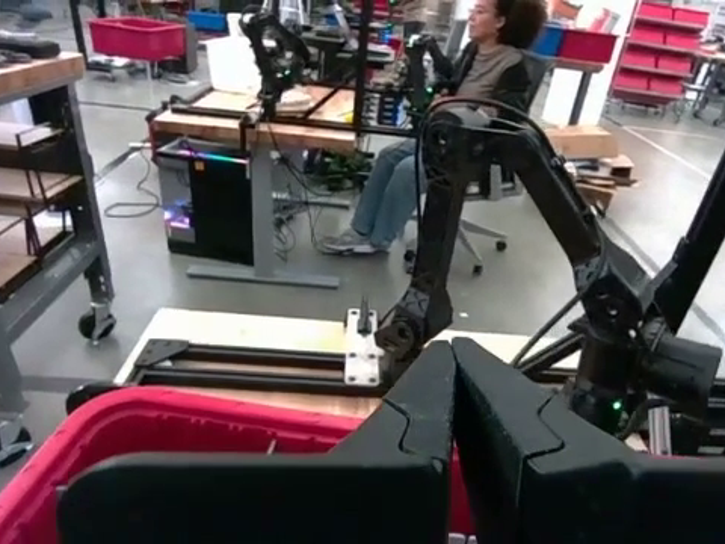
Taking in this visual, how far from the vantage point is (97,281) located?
1.86 metres

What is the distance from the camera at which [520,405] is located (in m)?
0.07

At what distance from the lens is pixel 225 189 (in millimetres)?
2298

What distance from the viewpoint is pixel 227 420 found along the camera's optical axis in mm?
447

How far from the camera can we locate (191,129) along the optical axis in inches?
76.76

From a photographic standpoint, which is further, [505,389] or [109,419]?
[109,419]

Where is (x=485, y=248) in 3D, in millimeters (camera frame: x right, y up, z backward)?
(726, 136, -2816)

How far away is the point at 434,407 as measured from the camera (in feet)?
0.23

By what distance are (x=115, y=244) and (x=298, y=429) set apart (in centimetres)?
244.7

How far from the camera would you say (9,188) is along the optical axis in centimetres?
146.0

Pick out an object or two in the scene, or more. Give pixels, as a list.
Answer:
- chair (493, 183)

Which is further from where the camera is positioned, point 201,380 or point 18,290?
point 18,290

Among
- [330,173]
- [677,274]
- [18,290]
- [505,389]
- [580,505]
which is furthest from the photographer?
[330,173]

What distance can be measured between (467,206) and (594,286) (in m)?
2.92

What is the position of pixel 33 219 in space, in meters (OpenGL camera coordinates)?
(-0.991, 0.157, -1.577)

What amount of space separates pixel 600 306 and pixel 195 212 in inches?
86.91

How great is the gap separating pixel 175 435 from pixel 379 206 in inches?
81.01

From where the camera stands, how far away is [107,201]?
9.714ft
